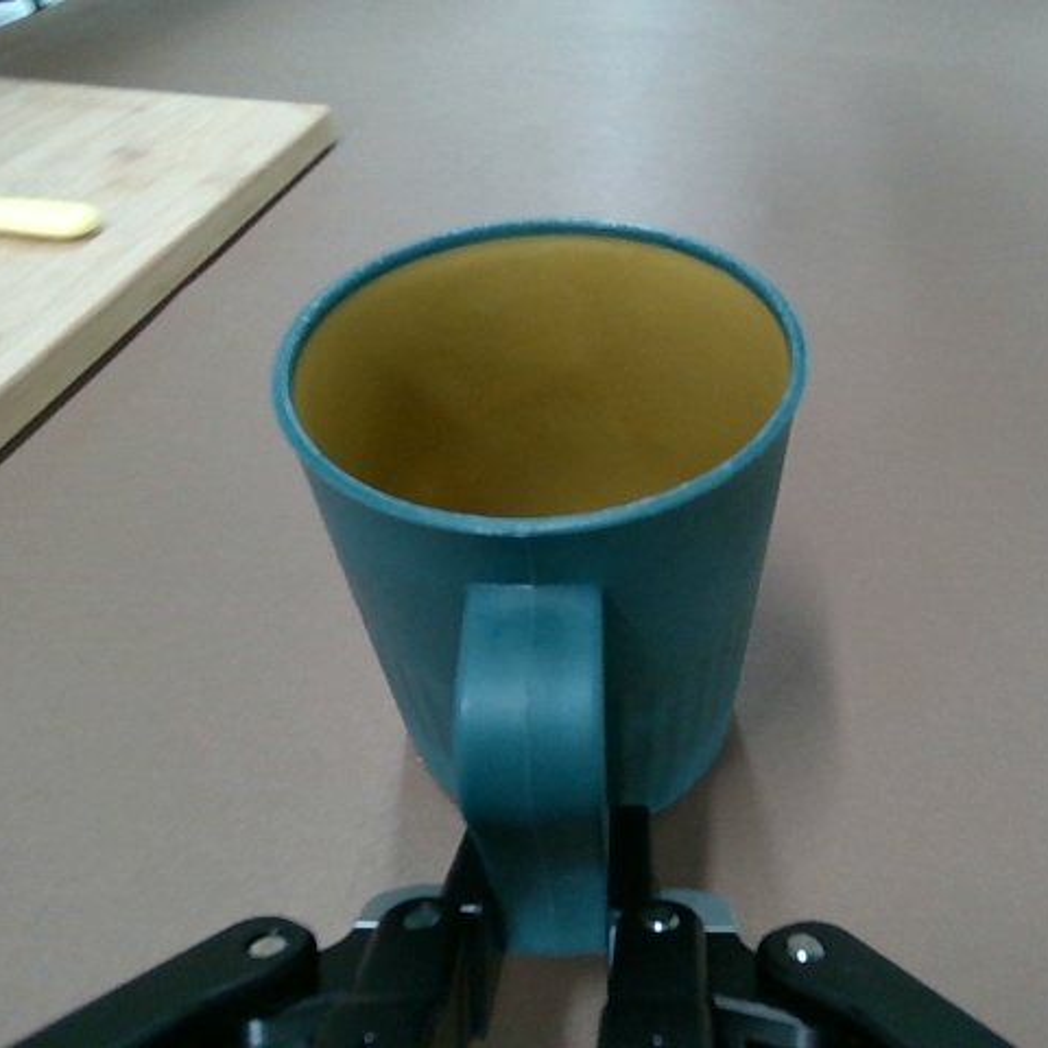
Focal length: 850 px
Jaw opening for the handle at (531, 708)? 1.7 cm
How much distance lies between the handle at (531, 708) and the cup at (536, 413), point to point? 8.4 cm
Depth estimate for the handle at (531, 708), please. 9.4 cm
